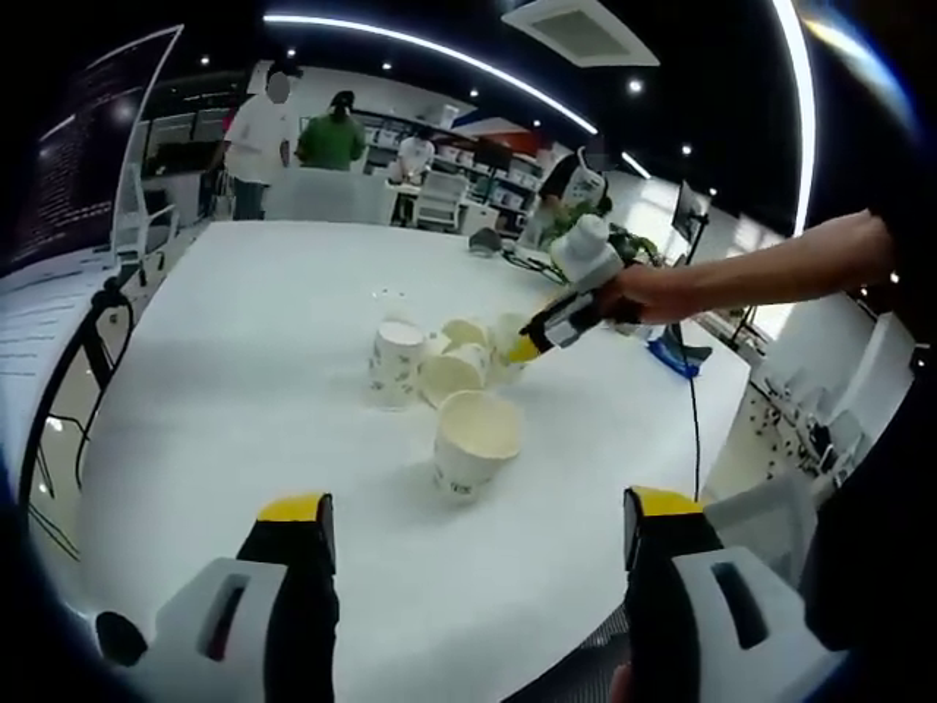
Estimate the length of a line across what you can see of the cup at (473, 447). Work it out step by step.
Real size ~ 6.5 cm
Edges: (435, 442), (517, 453)
Size in the image = sqrt((517 - 435)**2 + (453 - 442)**2) = 83 px
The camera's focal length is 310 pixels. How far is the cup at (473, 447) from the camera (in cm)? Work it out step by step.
Depth = focal length * real size / size in the image = 310 * 6.5 / 83 = 24.3 cm
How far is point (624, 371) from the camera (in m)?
0.628
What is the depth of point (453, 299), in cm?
66.6
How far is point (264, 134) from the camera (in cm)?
145.5
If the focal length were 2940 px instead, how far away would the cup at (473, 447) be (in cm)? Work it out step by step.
Depth = focal length * real size / size in the image = 2940 * 6.5 / 83 = 230.2 cm
